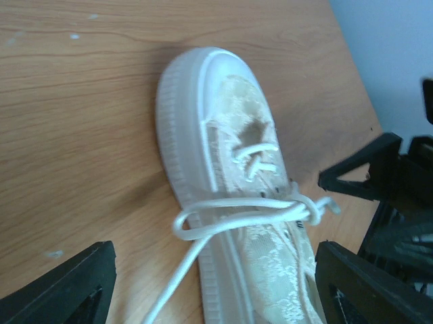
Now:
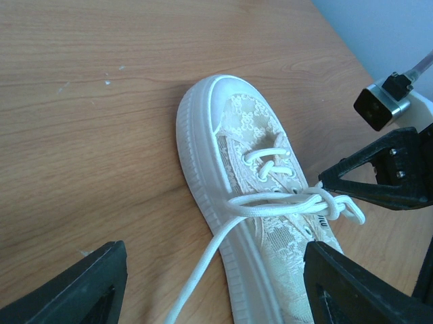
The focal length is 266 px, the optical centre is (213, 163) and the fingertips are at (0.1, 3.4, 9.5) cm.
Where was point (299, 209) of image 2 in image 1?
[284, 218]
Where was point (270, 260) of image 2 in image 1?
[251, 267]
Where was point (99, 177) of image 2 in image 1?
[65, 162]
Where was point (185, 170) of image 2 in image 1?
[165, 156]
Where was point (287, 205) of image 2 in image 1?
[274, 214]
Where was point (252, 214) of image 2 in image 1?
[239, 222]
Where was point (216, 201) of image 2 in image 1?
[199, 199]
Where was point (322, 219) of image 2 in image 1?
[300, 221]
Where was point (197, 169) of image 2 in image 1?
[180, 159]
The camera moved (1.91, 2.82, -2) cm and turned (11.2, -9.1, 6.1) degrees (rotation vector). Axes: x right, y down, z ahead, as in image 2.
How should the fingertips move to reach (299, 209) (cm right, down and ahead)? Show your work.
Match in image 1: (284, 218)
Lens distortion: small
Without the rotation = (284, 218) rotated by (-11.2, 9.1, -6.1) degrees = (347, 269)
Parallax in y = 269 - 209 = 60 px
Pixels from centre = 269 - 163 = 106 px
Depth = (focal length * move down - pixels from centre * move ahead) / parallax = (266 * 2.82 - 106 * (-2)) / 60 = (750.12 - (-212)) / 60 = 962.12 / 60 = 16.0 cm
Right of the camera = (x - centre x) * depth / focal length = (299 - 213) * 16.0 / 266 = 5.2 cm
Down from the camera = (y - centre y) * depth / focal length = (209 - 163) * 16.0 / 266 = 2.8 cm
From the fingertips = (right, down, depth) - fingertips = (5.2, 2.8, 16.0) - (0.1, 3.4, 9.5) = (5.1, -0.6, 6.5) cm
Between the fingers? no
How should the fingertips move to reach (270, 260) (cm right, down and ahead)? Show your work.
Match in image 1: (251, 267)
Lens distortion: small
Without the rotation = (251, 267) rotated by (-11.2, 9.1, -6.1) degrees = (318, 331)
Parallax in y = 331 - 260 = 71 px
Pixels from centre = 331 - 163 = 168 px
Depth = (focal length * move down - pixels from centre * move ahead) / parallax = (266 * 2.82 - 168 * (-2)) / 71 = (750.12 - (-336)) / 71 = 1086.12 / 71 = 15.3 cm
Right of the camera = (x - centre x) * depth / focal length = (270 - 213) * 15.3 / 266 = 3.3 cm
Down from the camera = (y - centre y) * depth / focal length = (260 - 163) * 15.3 / 266 = 5.6 cm
From the fingertips = (right, down, depth) - fingertips = (3.3, 5.6, 15.3) - (0.1, 3.4, 9.5) = (3.2, 2.2, 5.8) cm
Between the fingers? no
